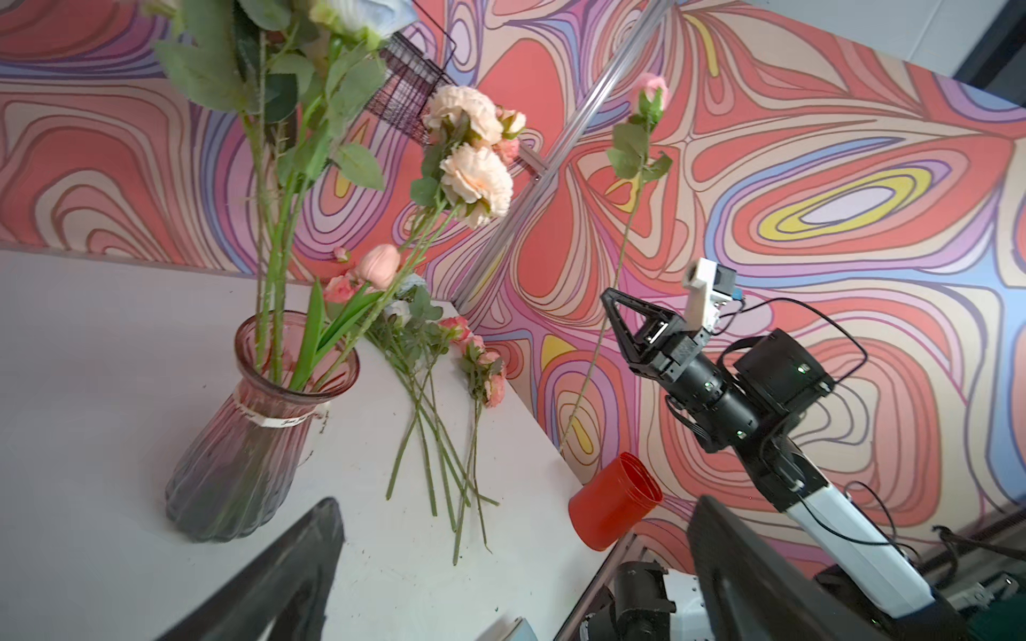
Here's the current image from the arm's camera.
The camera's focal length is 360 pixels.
The red cup is not as close as the pink rose at column 375, row 270 to which side edge of the photo, right or left?
Left.
If a pointer landed on the red cup when it was meant for the pink rose at column 375, row 270, which direction would correct it, left or right?
Left.
Suppose the left side of the image were blacked out. Would the purple vase be hidden?
Yes.
If y counts upward from the bottom of the image, does min(y of the red cup, y of the pink rose at column 375, row 270) equal the y of the red cup?
Yes.
If a pan meant to centre the purple vase went the right way but far too far, which edge of the view would the purple vase drift toward, right or left?
Right.
